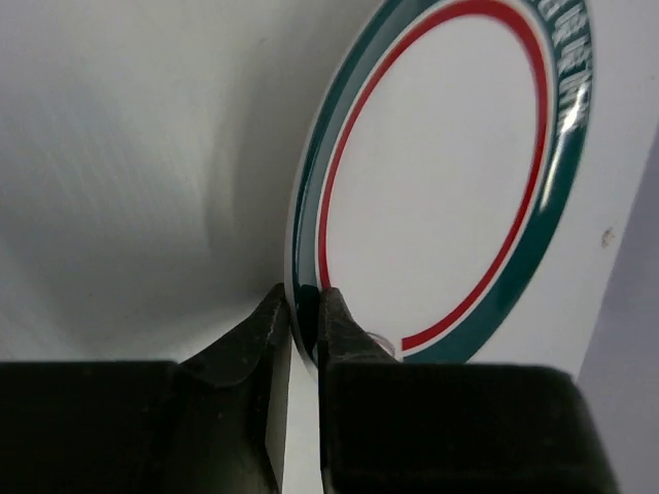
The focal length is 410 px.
- measured depth of point [286, 161]: 14 cm.
- nearest pick (point [169, 243], point [611, 83]): Point [169, 243].
- more distant of point [597, 192] / point [456, 303]: Point [597, 192].
- closest to lens, point [180, 19] or point [372, 235]: Point [180, 19].
- d(point [456, 303], point [611, 83]): 19 cm.
